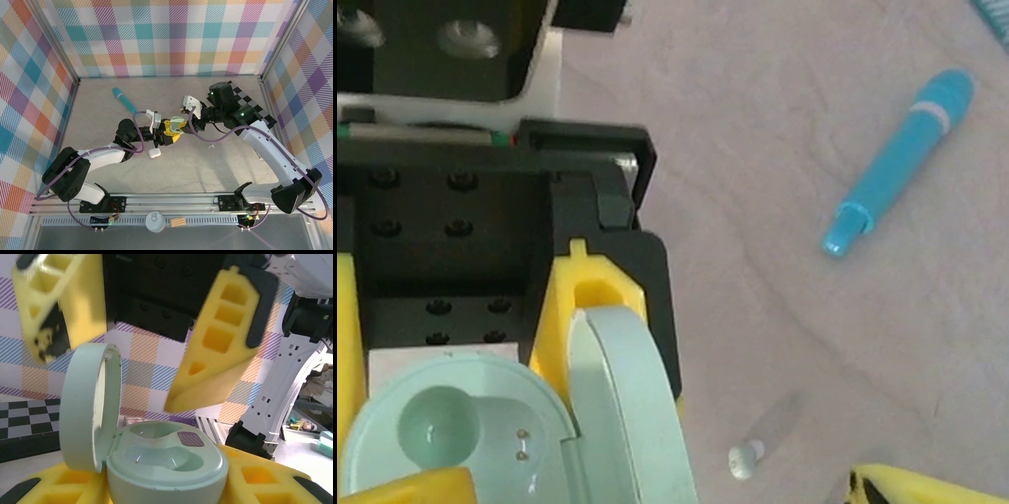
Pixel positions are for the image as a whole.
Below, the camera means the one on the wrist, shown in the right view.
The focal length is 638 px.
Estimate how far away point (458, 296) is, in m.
0.16
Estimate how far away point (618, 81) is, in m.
0.58
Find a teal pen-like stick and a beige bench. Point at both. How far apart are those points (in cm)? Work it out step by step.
Teal pen-like stick: at (898, 166), depth ≈ 51.4 cm
Beige bench: at (820, 65), depth ≈ 62.1 cm
Gap in the image plane ≈ 11.9 cm
Depth gap = 62.1 - 51.4 = 10.7 cm
Total distance = √(gap in the image plane² + depth gap²) = √(11.9² + 10.7²) = 16.0 cm
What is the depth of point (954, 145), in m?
0.58
